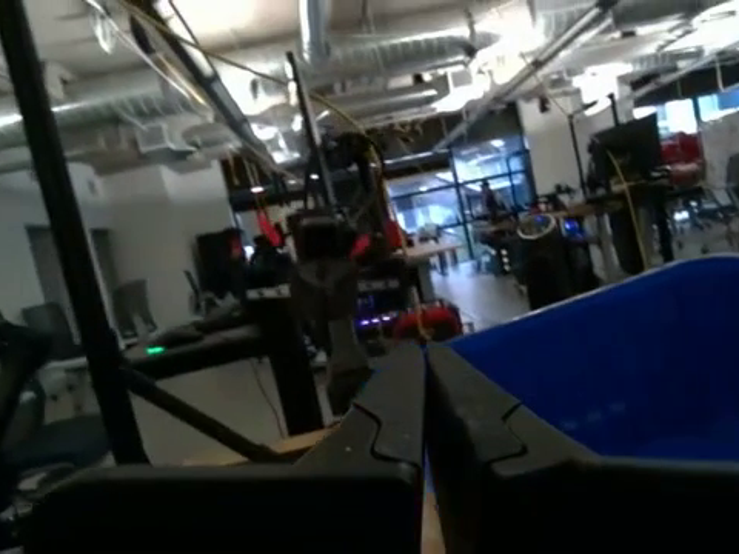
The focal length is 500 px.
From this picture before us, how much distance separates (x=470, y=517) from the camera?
70 millimetres

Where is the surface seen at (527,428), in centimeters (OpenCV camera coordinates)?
(2.2, 2.1, 6.8)

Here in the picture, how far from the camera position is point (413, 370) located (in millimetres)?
89

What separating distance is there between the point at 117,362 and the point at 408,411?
0.79m

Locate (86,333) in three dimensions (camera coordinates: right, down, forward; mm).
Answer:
(-418, 83, 735)

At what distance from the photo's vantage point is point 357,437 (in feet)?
0.22

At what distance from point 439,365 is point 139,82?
180.50 inches

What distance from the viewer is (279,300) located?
0.58 metres

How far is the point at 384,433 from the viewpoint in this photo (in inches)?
2.62

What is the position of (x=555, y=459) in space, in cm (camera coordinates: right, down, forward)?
(2.2, 2.2, 6.0)

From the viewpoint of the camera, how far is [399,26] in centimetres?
427.6

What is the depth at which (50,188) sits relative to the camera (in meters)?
0.72

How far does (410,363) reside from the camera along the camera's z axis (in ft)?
0.30

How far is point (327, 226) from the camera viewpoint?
1.950 ft
